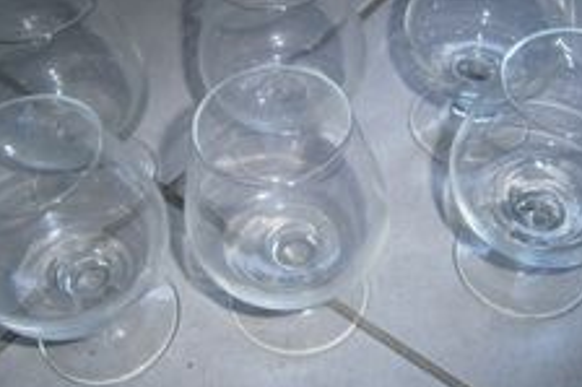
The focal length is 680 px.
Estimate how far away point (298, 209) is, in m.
0.25
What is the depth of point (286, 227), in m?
0.25
